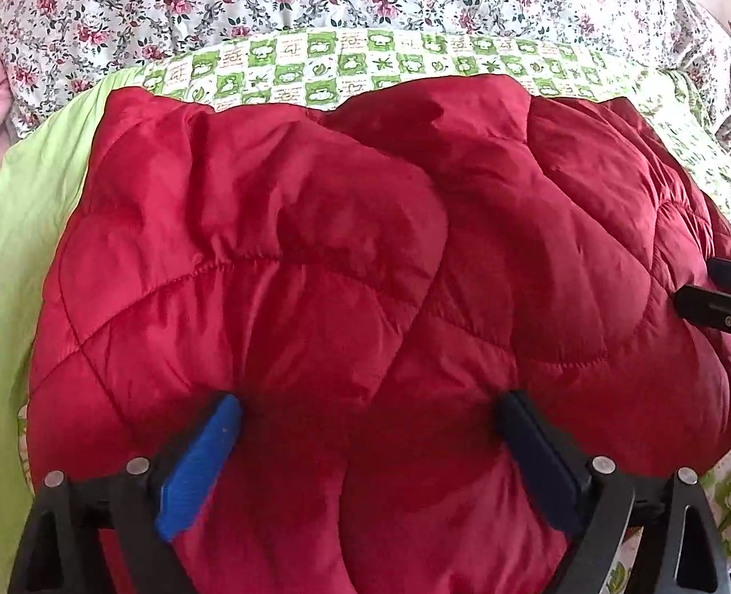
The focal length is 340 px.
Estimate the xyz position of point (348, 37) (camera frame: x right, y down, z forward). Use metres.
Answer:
(-0.024, -0.350, 0.363)

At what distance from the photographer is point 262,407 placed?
0.345 feet

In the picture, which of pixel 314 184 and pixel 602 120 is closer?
pixel 314 184

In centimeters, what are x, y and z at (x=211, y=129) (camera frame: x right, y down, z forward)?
(-8.3, -9.0, 15.5)

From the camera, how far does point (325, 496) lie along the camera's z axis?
9.0 cm

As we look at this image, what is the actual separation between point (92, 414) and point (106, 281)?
5.5cm

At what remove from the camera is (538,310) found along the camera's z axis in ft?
0.366

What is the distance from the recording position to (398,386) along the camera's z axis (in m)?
0.103

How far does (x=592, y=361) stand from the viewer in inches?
4.05

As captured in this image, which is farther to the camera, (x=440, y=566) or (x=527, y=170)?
(x=527, y=170)

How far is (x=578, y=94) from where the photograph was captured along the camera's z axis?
368 millimetres

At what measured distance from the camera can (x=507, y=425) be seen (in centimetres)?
9.4

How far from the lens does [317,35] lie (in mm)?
357

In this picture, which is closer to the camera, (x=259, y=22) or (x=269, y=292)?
(x=269, y=292)

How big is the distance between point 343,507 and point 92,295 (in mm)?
127

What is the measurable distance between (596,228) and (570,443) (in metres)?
0.104

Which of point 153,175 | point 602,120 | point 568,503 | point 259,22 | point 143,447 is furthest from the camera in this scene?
point 259,22

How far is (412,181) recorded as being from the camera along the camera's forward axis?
0.149m

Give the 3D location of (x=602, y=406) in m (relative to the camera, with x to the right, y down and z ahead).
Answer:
(0.085, 0.039, 0.096)

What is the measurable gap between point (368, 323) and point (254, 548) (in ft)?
0.275

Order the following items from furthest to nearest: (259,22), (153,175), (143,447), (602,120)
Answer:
(259,22) → (602,120) → (153,175) → (143,447)

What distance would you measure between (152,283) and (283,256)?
0.056 meters

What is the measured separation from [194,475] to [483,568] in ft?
0.296
